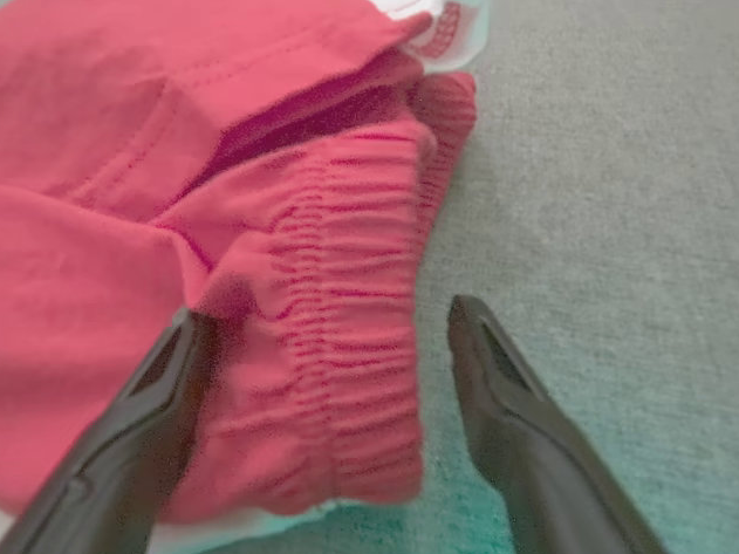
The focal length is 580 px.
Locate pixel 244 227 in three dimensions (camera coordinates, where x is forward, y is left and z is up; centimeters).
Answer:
(9.7, 2.1, 0.8)

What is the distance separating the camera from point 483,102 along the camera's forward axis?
0.617 ft

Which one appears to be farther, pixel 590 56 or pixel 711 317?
pixel 590 56

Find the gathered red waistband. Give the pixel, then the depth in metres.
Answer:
(347, 269), 0.091 metres

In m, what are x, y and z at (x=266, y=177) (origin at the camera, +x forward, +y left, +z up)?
(0.099, 0.018, 0.017)

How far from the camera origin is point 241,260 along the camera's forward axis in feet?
0.297

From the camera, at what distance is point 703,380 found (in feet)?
0.397

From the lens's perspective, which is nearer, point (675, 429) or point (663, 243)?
point (675, 429)

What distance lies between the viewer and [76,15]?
12.3 centimetres

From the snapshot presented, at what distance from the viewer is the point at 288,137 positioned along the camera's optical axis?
116 mm

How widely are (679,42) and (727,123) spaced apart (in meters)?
0.060

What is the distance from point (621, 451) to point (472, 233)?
2.36 inches

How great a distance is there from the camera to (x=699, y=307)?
0.436 ft

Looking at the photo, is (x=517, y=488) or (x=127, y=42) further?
(x=127, y=42)

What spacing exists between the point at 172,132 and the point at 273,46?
2.7 cm

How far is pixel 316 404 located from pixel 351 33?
0.075 metres

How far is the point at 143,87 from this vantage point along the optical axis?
115 mm

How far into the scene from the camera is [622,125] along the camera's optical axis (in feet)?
0.587
